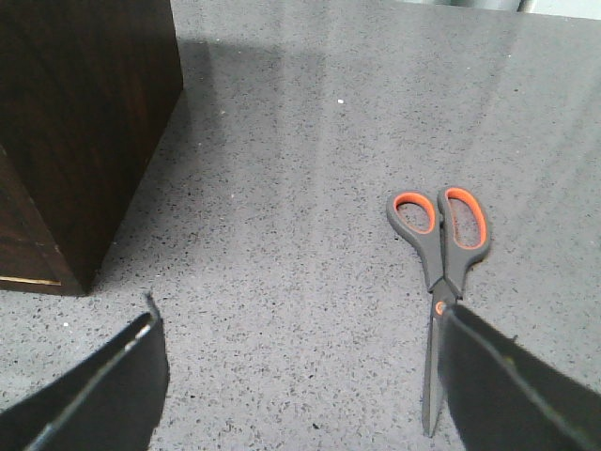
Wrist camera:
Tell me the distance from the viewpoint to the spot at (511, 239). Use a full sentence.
Seen from the camera, the spot at (511, 239) lies at a depth of 358 mm.

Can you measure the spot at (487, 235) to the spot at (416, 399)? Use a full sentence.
Measured in 3D, the distance from the spot at (487, 235) to the spot at (416, 399) is 137 mm.

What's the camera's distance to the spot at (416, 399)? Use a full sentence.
The distance between the lens and the spot at (416, 399) is 272 mm.

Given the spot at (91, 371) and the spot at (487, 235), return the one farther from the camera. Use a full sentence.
When the spot at (91, 371) and the spot at (487, 235) are compared by camera distance, the farther is the spot at (487, 235).

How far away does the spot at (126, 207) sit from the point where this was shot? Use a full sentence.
From the viewpoint of this photo, the spot at (126, 207) is 356 mm away.

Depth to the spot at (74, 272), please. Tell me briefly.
The camera depth at the spot at (74, 272) is 288 mm.

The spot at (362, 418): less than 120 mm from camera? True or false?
False.

